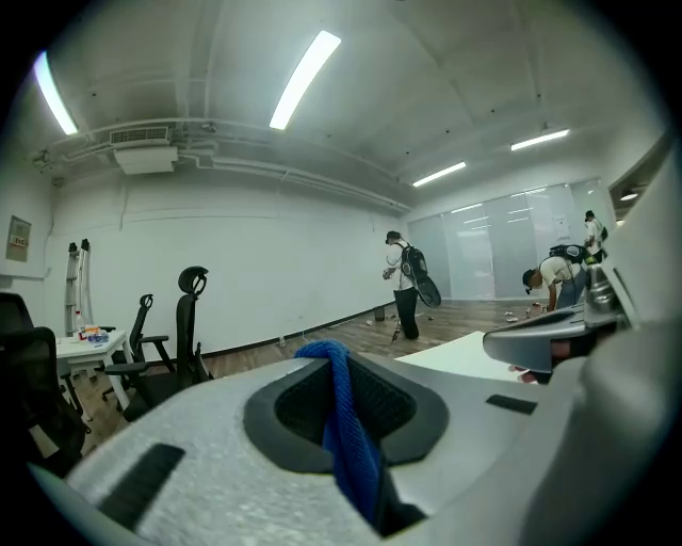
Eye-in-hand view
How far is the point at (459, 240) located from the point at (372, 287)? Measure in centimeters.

about 264.9 cm

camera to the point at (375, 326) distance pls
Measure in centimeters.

about 289.1 cm

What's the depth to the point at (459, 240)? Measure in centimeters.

about 360.1 cm

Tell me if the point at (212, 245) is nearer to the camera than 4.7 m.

yes

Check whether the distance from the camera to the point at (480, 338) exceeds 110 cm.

no

